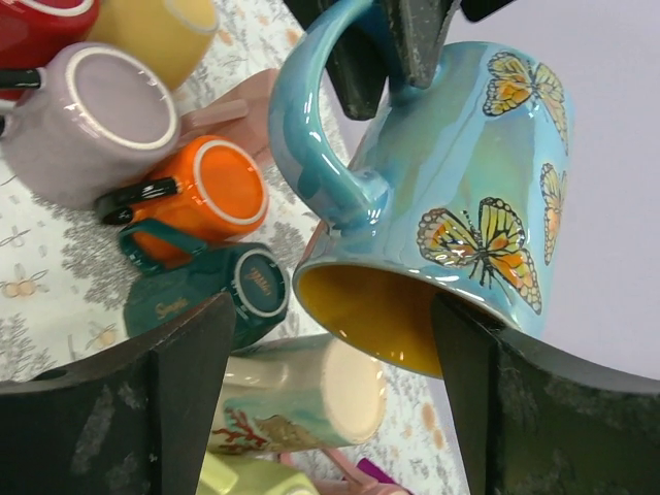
[request] If a divider were set up midway between the blue mug @ [446, 203] and the cream mug @ [305, 392], which compartment would the blue mug @ [446, 203] end up in, from the camera's view: left or right?
[reply] Right
[request] Consider two claims. First: the cream mug @ [305, 392] is farther from the lens than the blue mug @ [446, 203]. Second: the blue mug @ [446, 203] is farther from the lens than the cream mug @ [305, 392]. Which one is correct, the second claim or the first claim?
[reply] The first claim
[request] Putting the blue mug @ [446, 203] and the cream mug @ [305, 392] in a lunchbox without changing their sideways order in the image, on which side does the blue mug @ [446, 203] end up: right or left?
[reply] Right
[request] To get the blue mug @ [446, 203] sharp after focusing on the cream mug @ [305, 392], would the focus have to move closer in?
[reply] Yes
